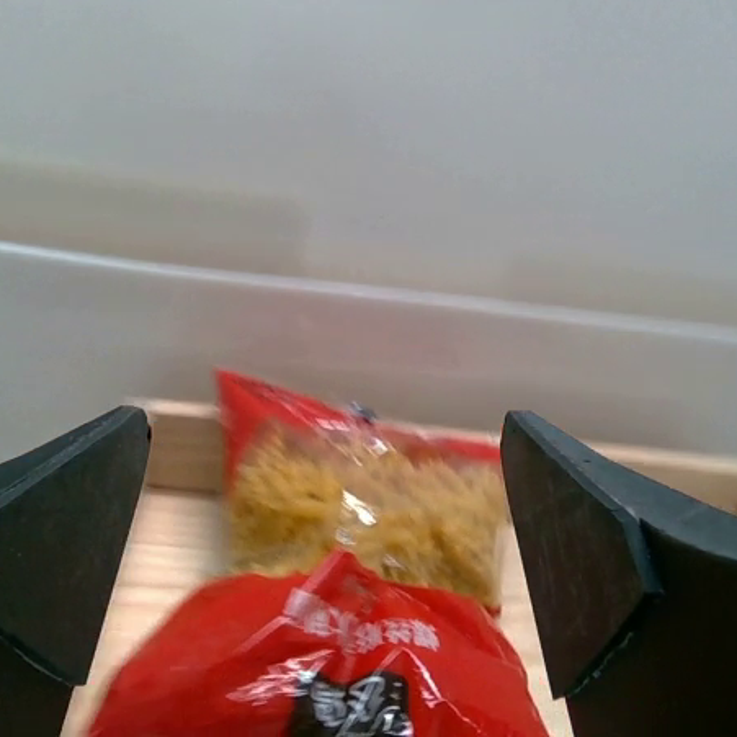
<question>Does the bag at pixel (360,598) lie left or right of the jaws?</question>
<answer>Right, no doubt.</answer>
